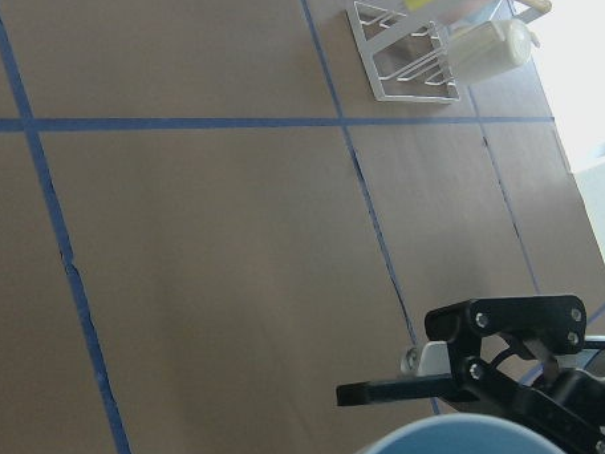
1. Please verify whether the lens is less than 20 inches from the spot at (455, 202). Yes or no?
No.
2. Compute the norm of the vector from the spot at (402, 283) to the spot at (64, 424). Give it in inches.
Around 17.5 inches.
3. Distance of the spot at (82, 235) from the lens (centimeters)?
Around 43.8 centimeters.
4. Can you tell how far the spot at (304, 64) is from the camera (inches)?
Around 28.1 inches.
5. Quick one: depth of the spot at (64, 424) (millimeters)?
Around 387 millimeters.
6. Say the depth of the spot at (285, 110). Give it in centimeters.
Around 66.4 centimeters.
